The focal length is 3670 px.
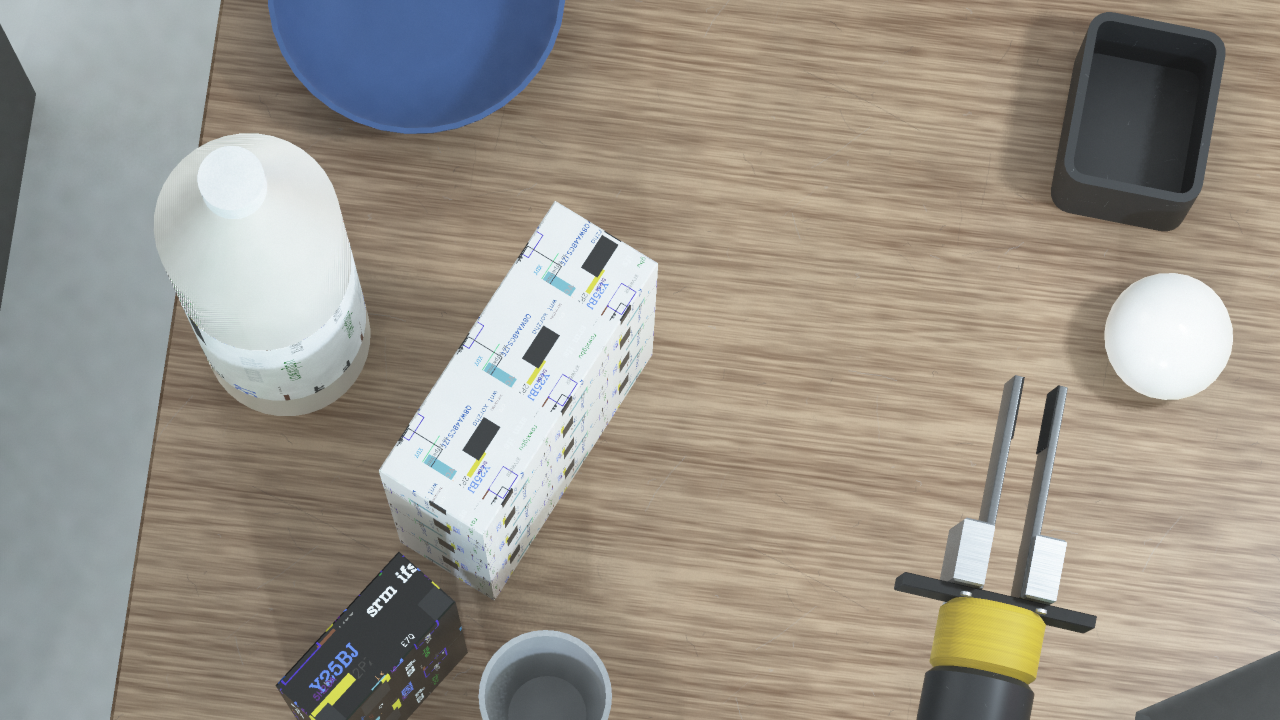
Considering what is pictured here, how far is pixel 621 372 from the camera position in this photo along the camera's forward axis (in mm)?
1873

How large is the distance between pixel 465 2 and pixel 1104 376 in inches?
15.73

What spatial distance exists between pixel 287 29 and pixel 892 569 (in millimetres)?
432

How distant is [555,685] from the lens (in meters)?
1.911

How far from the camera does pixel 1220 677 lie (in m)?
1.435

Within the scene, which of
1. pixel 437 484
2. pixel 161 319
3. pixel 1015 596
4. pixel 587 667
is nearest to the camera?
pixel 1015 596

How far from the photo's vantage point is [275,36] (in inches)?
76.64

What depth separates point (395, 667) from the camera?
174.6cm

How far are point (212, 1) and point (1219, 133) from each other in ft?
3.436

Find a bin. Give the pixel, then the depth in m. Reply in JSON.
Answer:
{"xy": [1138, 121], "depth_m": 1.984}

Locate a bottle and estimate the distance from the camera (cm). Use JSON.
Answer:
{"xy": [264, 272], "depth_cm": 170.0}

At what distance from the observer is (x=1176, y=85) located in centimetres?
198.9

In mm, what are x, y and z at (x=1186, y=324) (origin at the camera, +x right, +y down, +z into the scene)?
(282, -18, 1894)

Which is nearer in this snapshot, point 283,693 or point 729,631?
point 283,693

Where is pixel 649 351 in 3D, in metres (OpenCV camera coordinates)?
(0.005, -0.004, 1.934)

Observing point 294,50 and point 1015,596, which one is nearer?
point 1015,596

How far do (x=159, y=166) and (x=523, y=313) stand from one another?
3.505 feet

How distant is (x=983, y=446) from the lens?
6.385 feet

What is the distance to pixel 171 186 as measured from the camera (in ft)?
5.642
